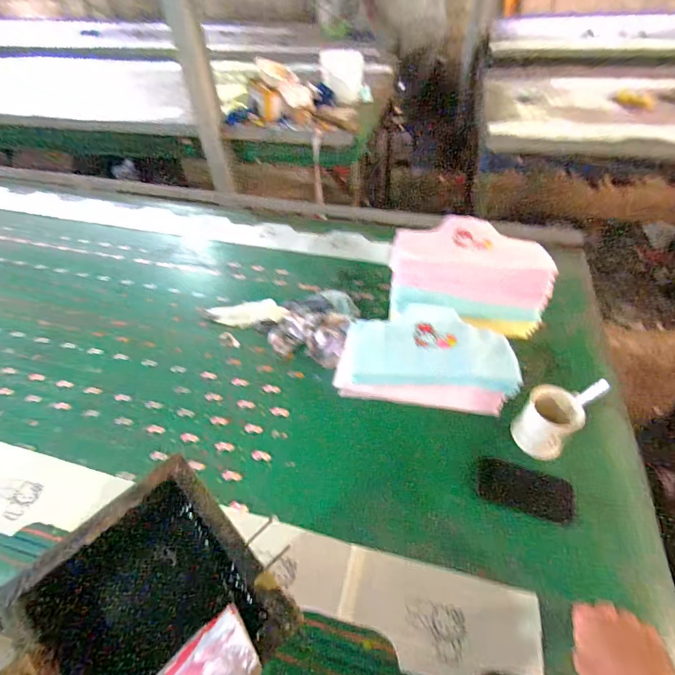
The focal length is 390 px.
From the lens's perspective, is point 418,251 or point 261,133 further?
point 261,133

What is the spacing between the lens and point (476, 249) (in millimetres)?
883

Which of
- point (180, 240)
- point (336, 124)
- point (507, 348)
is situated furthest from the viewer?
point (336, 124)

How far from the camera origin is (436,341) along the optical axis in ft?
2.618

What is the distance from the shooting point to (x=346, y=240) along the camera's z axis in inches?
47.15

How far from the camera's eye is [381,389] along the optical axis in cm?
80.8

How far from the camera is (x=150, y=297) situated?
3.709 feet

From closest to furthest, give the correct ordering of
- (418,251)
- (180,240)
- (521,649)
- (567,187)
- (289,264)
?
1. (521,649)
2. (418,251)
3. (289,264)
4. (180,240)
5. (567,187)

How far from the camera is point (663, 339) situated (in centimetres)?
211.4

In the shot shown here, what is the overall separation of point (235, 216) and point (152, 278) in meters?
0.932

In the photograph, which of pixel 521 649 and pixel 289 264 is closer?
pixel 521 649

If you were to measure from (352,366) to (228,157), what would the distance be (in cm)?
165.9

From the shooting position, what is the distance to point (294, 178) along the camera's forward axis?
6.670ft

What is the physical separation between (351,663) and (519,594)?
259mm

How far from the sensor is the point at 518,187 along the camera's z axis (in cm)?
207.6

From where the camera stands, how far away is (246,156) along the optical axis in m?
2.009

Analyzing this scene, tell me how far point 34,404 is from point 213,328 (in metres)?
0.414

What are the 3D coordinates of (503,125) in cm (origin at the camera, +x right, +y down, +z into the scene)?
(88.7, -112.8, 208.1)

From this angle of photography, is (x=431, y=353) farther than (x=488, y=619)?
Yes

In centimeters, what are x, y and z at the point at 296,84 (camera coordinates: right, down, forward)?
(-21.1, -130.8, 201.7)

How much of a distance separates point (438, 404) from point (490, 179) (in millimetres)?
1740

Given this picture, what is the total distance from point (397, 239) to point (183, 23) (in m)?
1.452

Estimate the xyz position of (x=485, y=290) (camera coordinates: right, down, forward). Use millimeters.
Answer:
(335, -107, 881)
